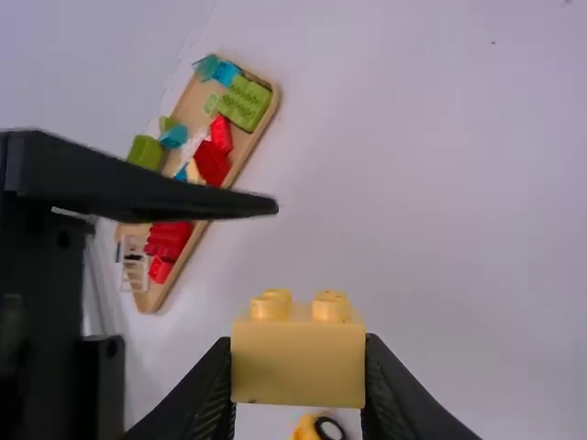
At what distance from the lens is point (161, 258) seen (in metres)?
0.49

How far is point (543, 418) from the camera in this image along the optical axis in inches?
7.89

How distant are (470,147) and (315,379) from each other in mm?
246

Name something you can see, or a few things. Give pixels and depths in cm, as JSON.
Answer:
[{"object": "yellow block", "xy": [298, 368], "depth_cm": 8.5}]

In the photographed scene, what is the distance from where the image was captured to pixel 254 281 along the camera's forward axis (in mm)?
393

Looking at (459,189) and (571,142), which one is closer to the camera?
(571,142)

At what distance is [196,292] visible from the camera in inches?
18.22

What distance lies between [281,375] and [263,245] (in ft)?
1.04

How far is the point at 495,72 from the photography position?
273 millimetres

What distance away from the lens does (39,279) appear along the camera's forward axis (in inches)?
4.48

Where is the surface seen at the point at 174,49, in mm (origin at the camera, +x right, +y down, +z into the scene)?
(-241, -351, 718)

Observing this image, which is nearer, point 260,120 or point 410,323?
point 410,323

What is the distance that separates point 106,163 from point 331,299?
8.0 centimetres

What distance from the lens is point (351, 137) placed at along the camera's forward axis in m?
0.36

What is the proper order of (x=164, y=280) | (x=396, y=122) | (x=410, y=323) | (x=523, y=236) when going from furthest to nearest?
(x=164, y=280)
(x=396, y=122)
(x=410, y=323)
(x=523, y=236)

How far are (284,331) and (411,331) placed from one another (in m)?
0.21

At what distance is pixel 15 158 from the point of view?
105 mm

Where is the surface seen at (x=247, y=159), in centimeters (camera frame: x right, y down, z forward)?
(-6.1, -8.3, 46.6)
